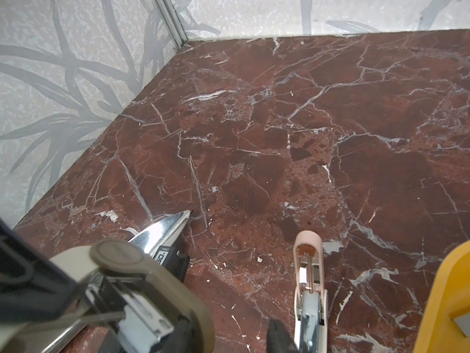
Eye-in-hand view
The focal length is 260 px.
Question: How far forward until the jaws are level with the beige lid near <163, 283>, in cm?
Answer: around 1.5 cm

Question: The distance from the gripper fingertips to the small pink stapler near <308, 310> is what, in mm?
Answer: around 163 mm

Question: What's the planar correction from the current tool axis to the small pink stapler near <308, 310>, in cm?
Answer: 7.6 cm to the right, 10.9 cm down

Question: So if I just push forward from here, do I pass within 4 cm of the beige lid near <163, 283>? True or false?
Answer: true

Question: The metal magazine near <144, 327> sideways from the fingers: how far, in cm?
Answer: 2.8 cm to the left

